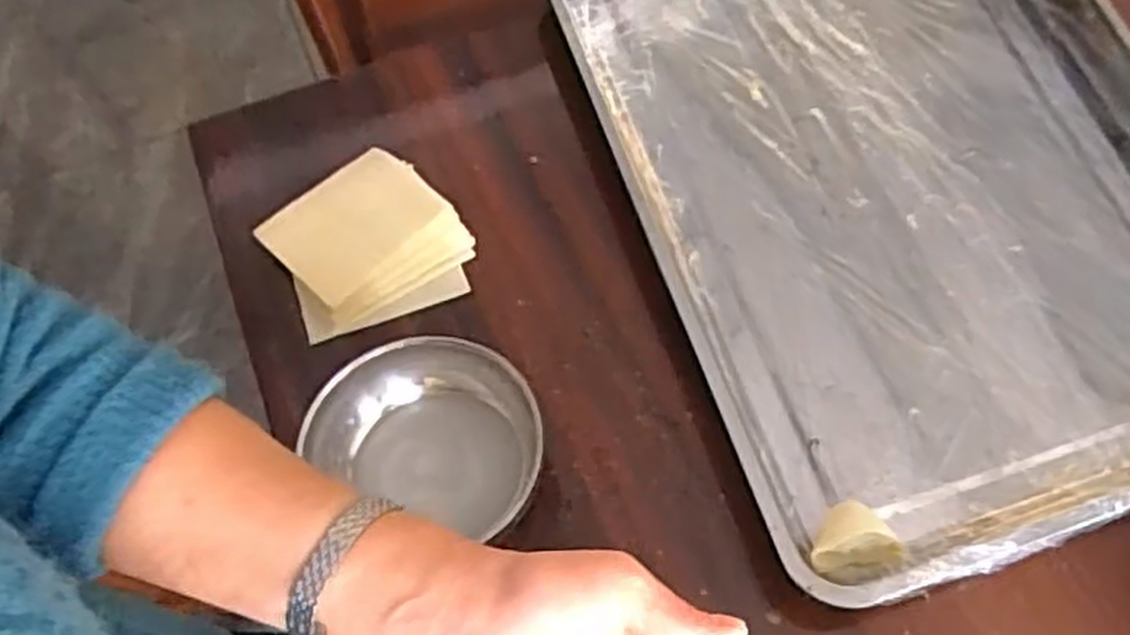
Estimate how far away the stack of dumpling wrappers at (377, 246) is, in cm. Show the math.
Edges: (302, 317), (467, 228)
Real span ~ 13.2 cm
Span in pixels = sqrt((467 - 302)**2 + (317 - 228)**2) = 187 px
Focal length ~ 880 px
Depth = focal length * real span / span in pixels = 880 * 13.2 / 187 = 62.1 cm
